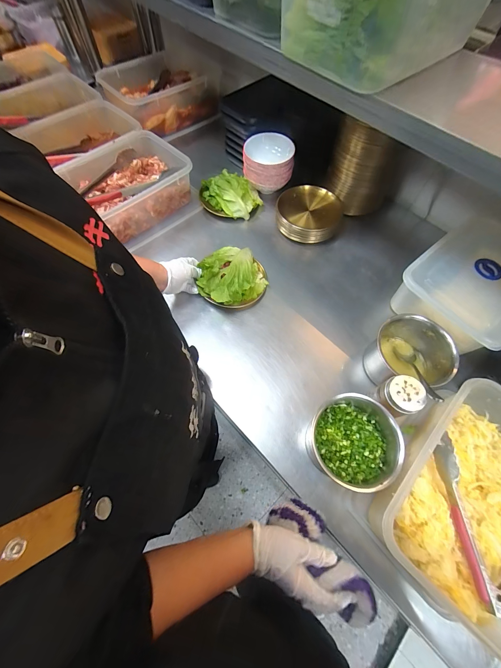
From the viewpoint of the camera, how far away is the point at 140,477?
0.21 metres

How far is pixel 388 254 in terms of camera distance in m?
0.69

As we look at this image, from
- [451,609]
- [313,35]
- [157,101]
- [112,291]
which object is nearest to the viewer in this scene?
[112,291]

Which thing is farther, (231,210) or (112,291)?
(231,210)

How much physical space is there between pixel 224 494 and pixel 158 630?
957 millimetres

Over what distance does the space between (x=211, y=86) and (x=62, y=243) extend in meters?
1.01

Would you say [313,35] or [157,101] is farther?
[157,101]

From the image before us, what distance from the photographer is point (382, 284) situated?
0.65 m

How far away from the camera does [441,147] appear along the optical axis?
15.46 inches

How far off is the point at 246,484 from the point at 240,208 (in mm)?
1080

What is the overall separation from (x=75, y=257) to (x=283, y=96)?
0.73 m

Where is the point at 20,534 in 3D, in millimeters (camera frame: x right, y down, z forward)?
(-119, 104, 138)

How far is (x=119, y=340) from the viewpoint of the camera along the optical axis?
0.22 m

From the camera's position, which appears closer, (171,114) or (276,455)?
(276,455)

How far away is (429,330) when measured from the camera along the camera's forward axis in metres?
0.50

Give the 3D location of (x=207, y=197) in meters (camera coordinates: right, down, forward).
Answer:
(-0.120, -0.378, 0.743)

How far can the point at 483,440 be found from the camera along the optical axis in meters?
0.45

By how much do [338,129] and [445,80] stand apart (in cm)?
19.6

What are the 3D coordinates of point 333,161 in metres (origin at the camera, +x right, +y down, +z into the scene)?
(0.211, -0.438, 0.680)

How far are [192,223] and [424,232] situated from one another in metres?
0.64

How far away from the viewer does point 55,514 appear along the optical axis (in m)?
0.15

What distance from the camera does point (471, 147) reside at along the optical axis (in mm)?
370

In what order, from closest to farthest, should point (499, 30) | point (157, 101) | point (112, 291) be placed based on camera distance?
point (112, 291)
point (499, 30)
point (157, 101)
